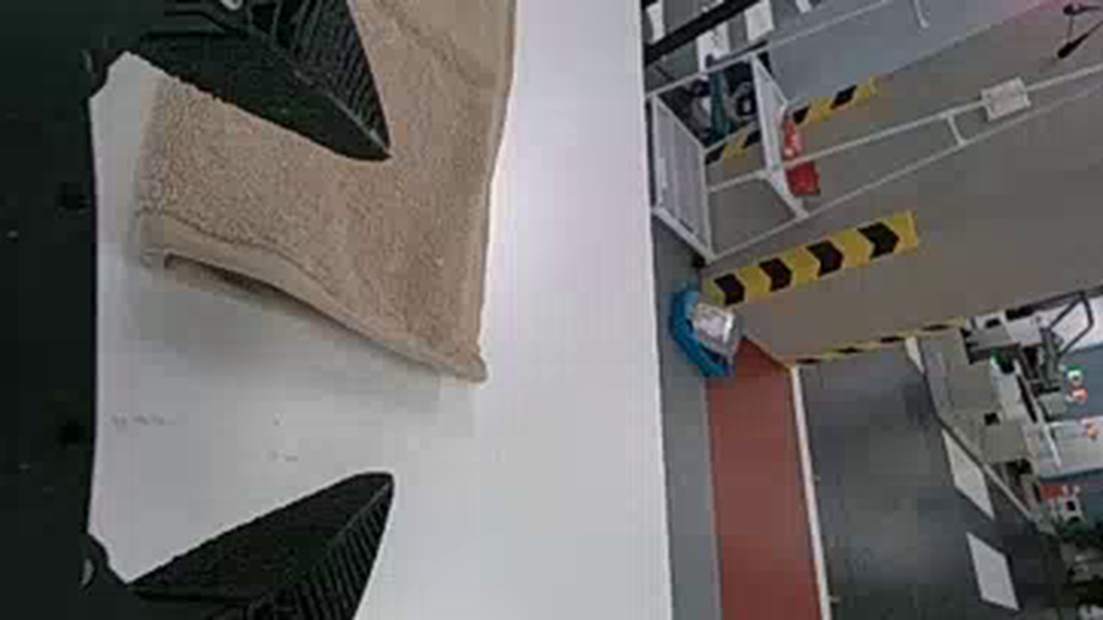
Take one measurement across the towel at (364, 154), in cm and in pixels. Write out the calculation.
Actual size ~ 16.3 cm
Edge pixels: (147, 136), (492, 166)
Size in pixels = sqrt((492 - 147)**2 + (166 - 136)**2) = 346 px
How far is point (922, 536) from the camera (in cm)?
440.5
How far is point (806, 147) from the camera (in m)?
2.508
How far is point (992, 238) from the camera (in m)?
2.149
